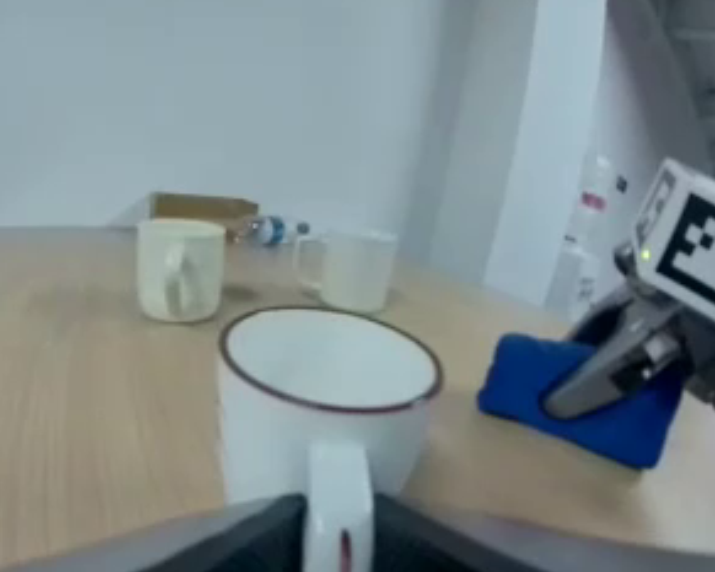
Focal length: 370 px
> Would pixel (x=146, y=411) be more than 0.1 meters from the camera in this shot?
Yep
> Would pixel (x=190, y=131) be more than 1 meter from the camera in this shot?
Nope
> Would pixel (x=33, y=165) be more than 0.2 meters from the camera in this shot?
Yep
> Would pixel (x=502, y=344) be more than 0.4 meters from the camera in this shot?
Nope
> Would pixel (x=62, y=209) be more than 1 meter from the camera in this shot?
Nope
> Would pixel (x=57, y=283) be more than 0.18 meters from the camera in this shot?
Yep
